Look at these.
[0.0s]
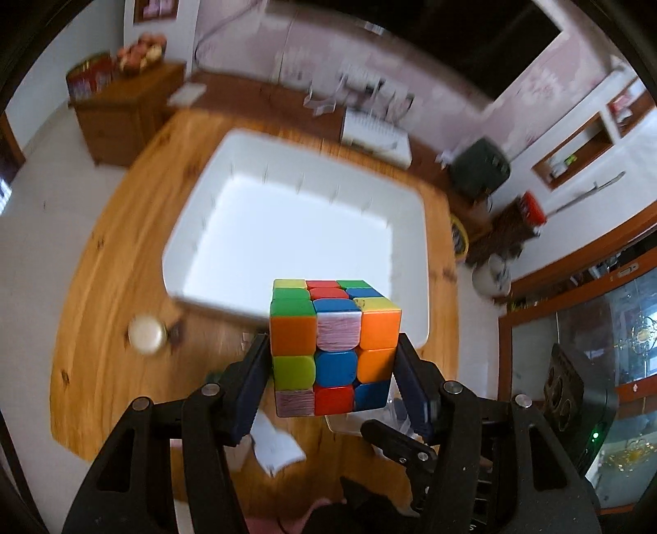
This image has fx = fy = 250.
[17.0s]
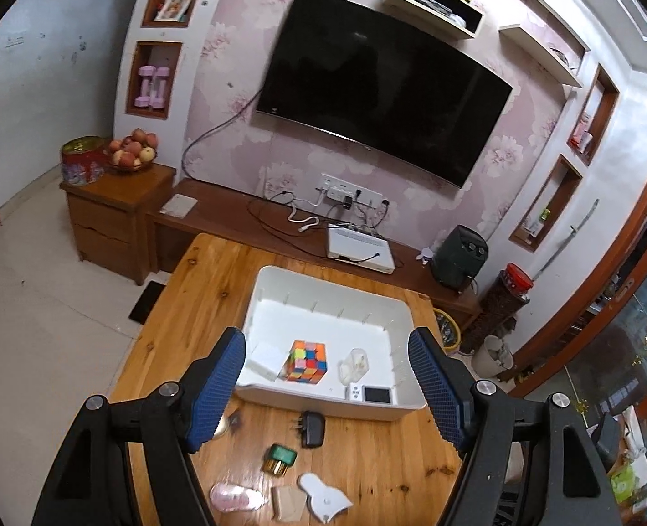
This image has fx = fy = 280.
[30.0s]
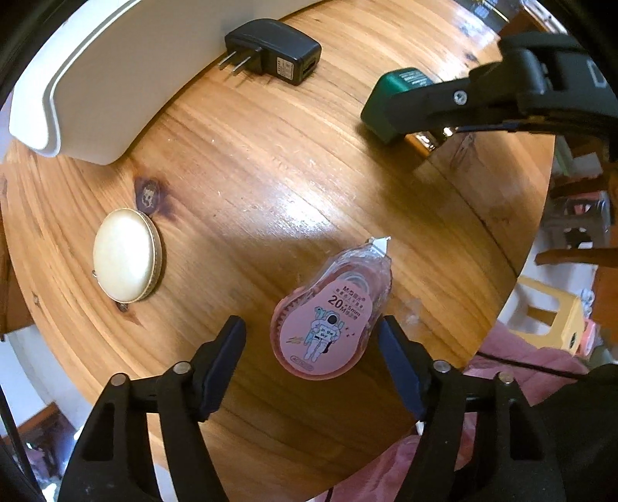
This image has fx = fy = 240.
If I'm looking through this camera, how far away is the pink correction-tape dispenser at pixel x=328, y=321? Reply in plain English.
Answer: 9.5 centimetres, roughly.
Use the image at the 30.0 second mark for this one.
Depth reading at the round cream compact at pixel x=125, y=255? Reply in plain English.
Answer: About 9.4 centimetres from the camera.
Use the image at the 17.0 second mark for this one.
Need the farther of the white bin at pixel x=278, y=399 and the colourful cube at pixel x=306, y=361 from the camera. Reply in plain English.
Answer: The colourful cube, it's more distant.
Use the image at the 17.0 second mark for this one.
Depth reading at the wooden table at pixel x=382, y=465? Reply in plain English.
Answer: It's roughly 35.8 centimetres from the lens.
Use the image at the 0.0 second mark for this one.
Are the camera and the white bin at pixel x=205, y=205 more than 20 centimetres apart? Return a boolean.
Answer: True
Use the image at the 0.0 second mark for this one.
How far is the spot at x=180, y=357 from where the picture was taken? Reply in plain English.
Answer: Its depth is about 25.2 centimetres.
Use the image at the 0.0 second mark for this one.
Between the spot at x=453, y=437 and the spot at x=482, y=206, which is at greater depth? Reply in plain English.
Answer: The spot at x=482, y=206 sits farther back.
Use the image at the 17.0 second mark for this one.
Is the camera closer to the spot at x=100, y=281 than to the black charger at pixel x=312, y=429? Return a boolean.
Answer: False
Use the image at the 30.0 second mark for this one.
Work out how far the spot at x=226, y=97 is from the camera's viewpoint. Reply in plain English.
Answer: Somewhere near 10.2 centimetres.
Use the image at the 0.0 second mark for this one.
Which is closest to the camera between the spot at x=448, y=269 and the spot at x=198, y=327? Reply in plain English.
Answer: The spot at x=198, y=327 is nearer the lens.
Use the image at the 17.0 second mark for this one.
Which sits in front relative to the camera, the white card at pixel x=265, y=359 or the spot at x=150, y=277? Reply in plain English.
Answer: The white card at pixel x=265, y=359 is nearer the lens.
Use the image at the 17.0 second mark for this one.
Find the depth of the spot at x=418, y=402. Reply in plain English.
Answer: About 40.4 centimetres from the camera.
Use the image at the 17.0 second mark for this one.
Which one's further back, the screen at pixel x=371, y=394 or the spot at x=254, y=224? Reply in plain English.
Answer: The spot at x=254, y=224, I'd say.
